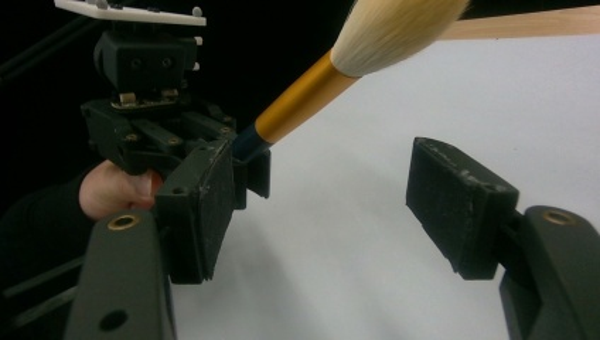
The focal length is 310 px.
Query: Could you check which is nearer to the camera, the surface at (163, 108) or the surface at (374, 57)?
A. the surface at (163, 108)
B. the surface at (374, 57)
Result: B. the surface at (374, 57)
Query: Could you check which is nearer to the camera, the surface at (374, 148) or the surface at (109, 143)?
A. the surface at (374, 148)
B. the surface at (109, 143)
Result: B. the surface at (109, 143)
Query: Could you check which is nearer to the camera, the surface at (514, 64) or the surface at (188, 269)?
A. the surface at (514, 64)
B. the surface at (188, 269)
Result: B. the surface at (188, 269)
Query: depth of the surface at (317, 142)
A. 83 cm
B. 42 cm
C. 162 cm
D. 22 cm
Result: B. 42 cm
